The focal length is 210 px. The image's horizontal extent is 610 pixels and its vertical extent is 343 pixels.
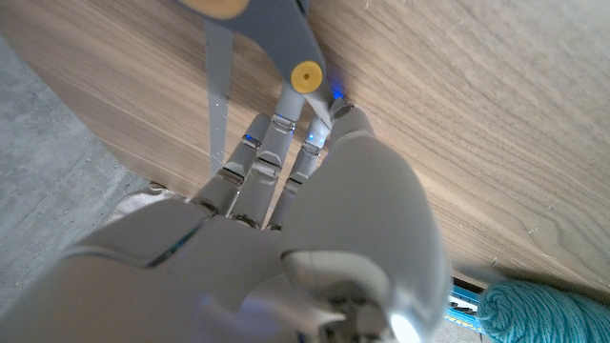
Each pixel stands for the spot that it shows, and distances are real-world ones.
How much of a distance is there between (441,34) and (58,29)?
0.25 meters

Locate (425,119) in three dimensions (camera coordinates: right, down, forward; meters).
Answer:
(0.064, -0.030, 0.116)

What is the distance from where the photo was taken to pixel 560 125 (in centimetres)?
9.8

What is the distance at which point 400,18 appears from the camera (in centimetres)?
8.3

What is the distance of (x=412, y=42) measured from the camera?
0.09 metres

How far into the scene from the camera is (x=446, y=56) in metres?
0.09

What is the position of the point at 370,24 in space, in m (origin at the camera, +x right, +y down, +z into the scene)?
(0.025, -0.059, 0.088)

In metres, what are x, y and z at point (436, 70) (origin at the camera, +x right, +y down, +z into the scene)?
(0.057, -0.045, 0.094)

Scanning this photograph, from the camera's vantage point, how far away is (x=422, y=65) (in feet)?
0.31

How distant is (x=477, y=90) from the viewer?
96mm

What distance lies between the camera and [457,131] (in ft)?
0.38

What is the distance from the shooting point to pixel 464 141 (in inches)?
4.71

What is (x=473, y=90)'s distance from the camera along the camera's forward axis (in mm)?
97
